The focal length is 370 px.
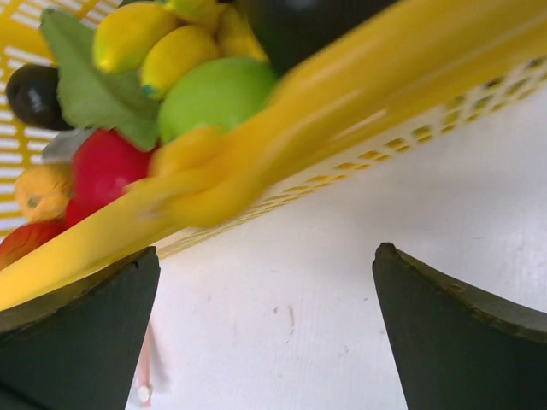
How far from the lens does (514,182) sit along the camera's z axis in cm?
25.4

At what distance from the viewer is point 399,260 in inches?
4.87

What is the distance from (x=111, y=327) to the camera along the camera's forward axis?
10.3 centimetres

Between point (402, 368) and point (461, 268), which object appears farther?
point (461, 268)

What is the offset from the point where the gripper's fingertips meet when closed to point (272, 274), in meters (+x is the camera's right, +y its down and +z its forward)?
(0.002, 0.046, 0.197)

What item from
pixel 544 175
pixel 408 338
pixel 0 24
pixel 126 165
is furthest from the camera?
pixel 0 24

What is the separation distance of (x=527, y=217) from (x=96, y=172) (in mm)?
281

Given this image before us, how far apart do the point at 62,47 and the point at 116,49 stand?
0.431ft

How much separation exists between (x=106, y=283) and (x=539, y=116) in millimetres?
279

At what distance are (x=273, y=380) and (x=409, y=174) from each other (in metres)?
0.226

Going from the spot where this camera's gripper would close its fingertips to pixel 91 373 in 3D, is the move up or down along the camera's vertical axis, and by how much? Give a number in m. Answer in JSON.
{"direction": "down", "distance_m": 0.024}

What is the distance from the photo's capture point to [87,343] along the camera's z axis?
90 millimetres

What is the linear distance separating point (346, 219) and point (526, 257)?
5.06 inches

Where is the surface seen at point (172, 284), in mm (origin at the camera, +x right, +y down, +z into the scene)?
(-113, 89, 407)

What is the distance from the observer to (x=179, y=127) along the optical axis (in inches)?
7.44

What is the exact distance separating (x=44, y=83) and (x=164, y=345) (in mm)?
292

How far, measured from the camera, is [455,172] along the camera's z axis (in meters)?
0.272

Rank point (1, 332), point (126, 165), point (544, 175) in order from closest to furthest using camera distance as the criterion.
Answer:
point (1, 332), point (126, 165), point (544, 175)

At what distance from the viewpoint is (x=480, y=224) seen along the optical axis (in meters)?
0.264

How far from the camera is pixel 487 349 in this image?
0.240 ft

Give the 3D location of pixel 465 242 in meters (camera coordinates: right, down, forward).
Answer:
(0.140, 0.027, 0.269)

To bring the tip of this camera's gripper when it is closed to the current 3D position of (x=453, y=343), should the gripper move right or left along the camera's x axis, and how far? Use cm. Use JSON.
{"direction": "right", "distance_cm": 4.5}

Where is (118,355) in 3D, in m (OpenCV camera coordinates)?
(-0.046, 0.045, 0.108)

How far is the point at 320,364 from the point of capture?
0.324m

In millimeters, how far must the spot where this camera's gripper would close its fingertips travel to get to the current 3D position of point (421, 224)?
178

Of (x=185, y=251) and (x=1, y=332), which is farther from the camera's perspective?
(x=185, y=251)

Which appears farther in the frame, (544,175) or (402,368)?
(544,175)
